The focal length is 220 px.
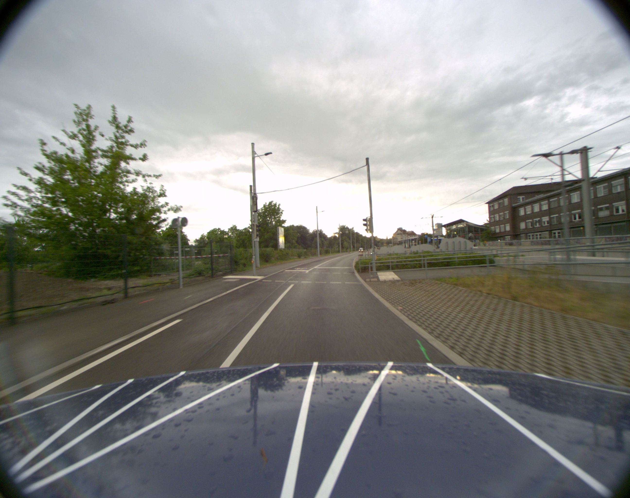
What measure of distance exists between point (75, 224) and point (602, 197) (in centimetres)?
7332

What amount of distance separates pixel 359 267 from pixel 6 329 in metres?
13.9

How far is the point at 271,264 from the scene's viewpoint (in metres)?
23.8

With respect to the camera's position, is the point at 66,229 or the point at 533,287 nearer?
the point at 533,287

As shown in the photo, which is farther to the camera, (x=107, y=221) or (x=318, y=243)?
(x=318, y=243)

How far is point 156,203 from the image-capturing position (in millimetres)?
15208

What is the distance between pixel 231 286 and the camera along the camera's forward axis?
33.8ft

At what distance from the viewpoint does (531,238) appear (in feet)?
193

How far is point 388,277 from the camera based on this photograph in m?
12.0

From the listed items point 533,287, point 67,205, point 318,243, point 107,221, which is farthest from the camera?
point 318,243

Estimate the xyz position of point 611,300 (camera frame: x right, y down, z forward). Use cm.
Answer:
(646, 106, 483)

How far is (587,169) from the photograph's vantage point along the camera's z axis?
1338cm

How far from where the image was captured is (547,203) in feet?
174

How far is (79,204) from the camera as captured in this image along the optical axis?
13251 millimetres

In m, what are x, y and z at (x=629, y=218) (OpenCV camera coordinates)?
(51.80, -5.34, 36.55)

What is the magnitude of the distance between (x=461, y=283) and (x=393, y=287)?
2357 mm

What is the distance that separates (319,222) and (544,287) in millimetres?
44469

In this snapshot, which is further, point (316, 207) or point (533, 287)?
point (316, 207)

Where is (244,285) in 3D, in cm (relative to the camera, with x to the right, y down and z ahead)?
(-332, 158, 1024)

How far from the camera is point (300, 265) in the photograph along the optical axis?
870 inches

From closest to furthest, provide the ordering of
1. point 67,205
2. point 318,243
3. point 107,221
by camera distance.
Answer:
point 107,221
point 67,205
point 318,243

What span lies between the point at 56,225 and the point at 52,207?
382 centimetres

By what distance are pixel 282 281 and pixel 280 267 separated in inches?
332
